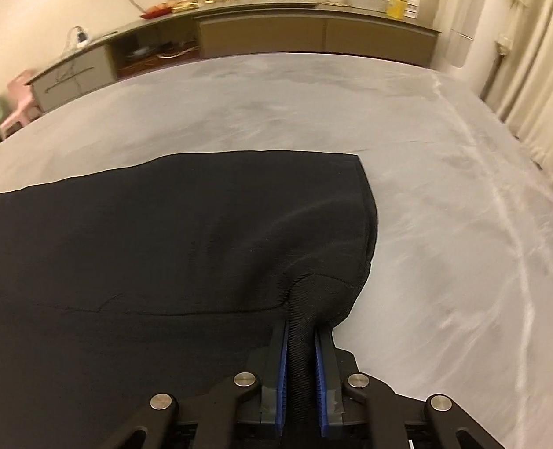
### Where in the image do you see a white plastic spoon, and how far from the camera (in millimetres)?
White plastic spoon not visible.

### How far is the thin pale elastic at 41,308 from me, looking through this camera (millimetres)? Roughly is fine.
Can't see any thin pale elastic.

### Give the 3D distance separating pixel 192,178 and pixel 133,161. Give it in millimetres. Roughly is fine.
83 mm.

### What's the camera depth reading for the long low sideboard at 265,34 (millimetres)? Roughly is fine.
1226 mm.

